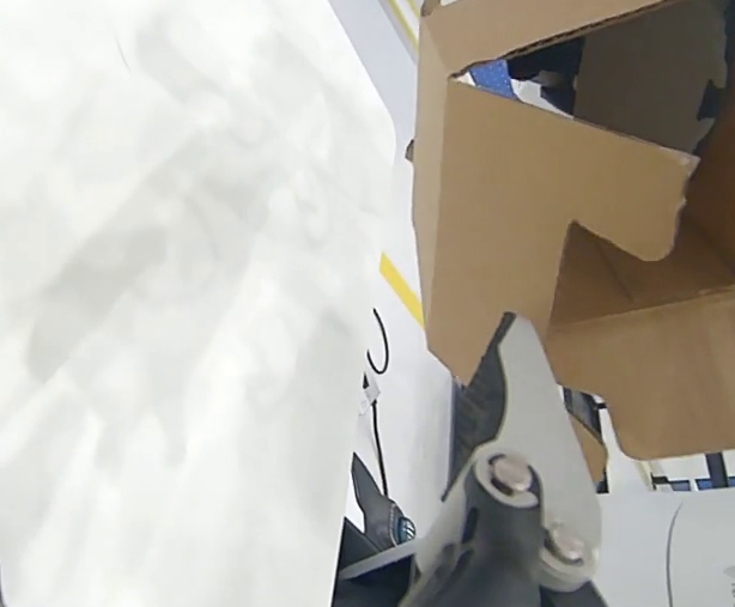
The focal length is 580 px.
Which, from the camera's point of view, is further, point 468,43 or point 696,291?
point 696,291

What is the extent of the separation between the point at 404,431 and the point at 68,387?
70.03 inches

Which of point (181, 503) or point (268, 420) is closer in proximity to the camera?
point (181, 503)

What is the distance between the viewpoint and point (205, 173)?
1.122 ft

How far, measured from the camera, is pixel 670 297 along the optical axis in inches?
6.61

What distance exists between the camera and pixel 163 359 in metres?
0.275

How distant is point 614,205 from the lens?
11.8 centimetres

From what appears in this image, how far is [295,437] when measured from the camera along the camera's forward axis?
0.370 m

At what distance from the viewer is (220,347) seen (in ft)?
1.048

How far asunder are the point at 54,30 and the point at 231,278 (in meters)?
0.169

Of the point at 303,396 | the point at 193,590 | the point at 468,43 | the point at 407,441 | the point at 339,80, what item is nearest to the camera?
the point at 468,43

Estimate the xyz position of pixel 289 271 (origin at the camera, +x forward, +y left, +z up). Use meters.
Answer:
(0.409, 0.054, 0.023)

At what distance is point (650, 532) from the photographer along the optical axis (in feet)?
1.504

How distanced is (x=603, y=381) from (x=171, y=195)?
0.759 feet

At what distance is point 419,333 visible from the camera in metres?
2.229

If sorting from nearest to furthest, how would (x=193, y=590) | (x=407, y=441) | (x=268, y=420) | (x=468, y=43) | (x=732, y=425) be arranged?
(x=468, y=43), (x=732, y=425), (x=193, y=590), (x=268, y=420), (x=407, y=441)

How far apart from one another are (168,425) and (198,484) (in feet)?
0.115

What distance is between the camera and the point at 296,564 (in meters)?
0.343

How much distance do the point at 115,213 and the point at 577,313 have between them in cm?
20.5

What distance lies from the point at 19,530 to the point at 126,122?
20.8 cm

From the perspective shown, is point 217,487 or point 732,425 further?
point 217,487

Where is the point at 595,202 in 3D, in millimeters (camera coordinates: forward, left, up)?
(122, -42, 19)

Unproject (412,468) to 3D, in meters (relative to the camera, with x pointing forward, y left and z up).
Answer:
(1.938, -0.138, -0.526)
